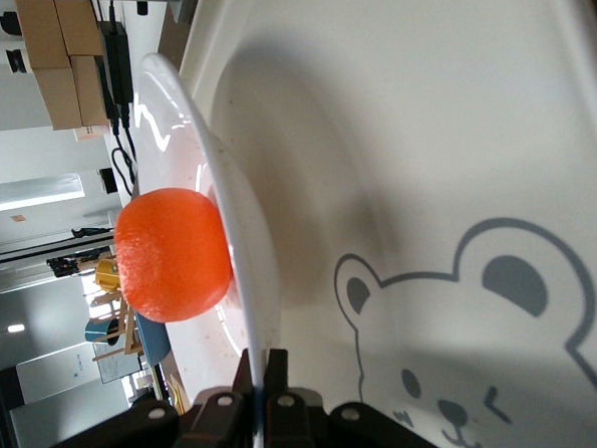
Prompt: What's the camera depth reading for the orange seen at (170,256)?
Response: 178 millimetres

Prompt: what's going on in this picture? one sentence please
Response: a sideways view from a gripper holding the rim of a white dish with an orange fruit on it, next to a pale surface with a cartoon bear face, with a cluttered room behind.

Prompt: From where this photo was taken, how far away is the thin plate seen at (239,230)?
Response: 128 millimetres

Prompt: Guess how far the spot at pixel (294,369) is from the lens.
Response: 239 millimetres

Prompt: Is the spot at pixel (196,23) nearer to the camera than the spot at pixel (332,292), or the other way round?
Response: the spot at pixel (332,292)

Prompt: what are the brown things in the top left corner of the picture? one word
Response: boxes

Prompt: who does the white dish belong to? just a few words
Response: can't tell from the photo

